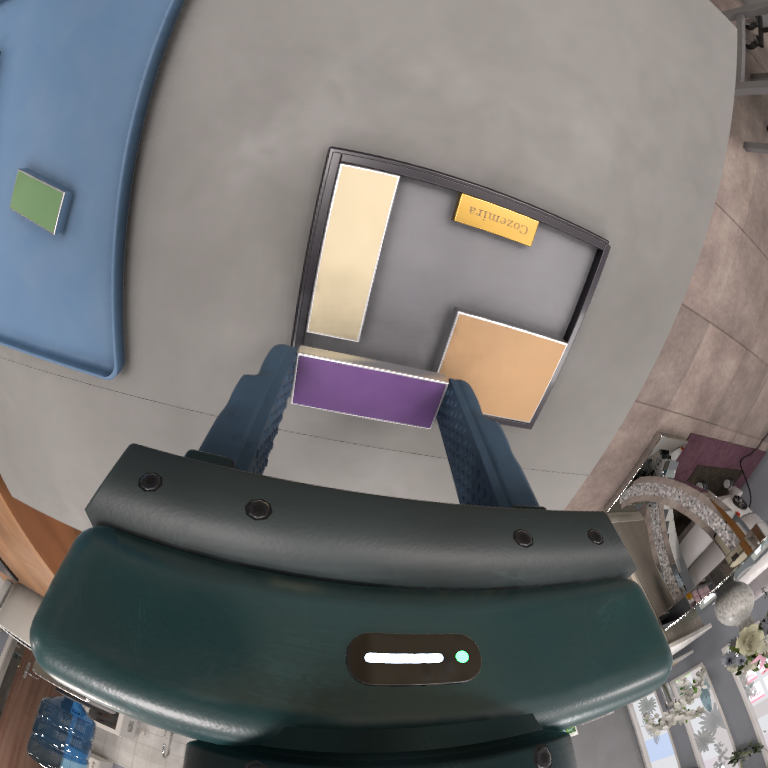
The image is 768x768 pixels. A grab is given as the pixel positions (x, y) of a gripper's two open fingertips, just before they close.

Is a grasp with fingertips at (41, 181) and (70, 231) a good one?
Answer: No

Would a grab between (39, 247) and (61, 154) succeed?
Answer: Yes

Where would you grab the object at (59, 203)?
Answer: [[34, 236], [53, 158]]

